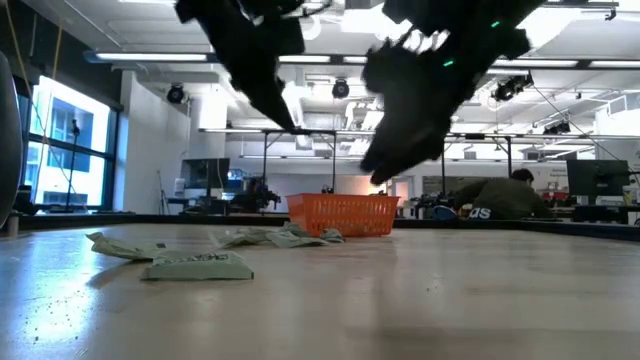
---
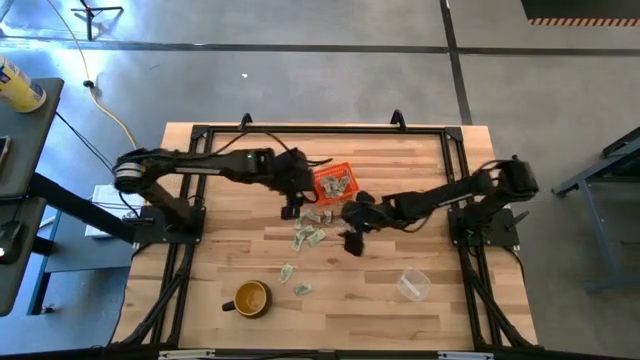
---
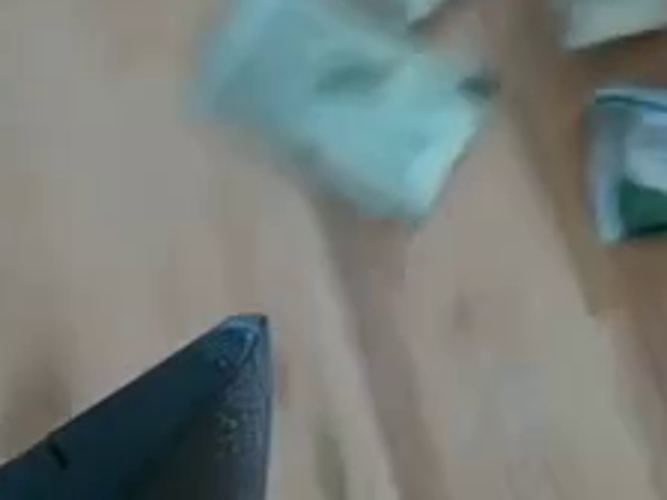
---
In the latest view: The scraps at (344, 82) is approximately 3.4 centimeters in width.
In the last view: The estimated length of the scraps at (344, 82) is 5.9 centimeters.
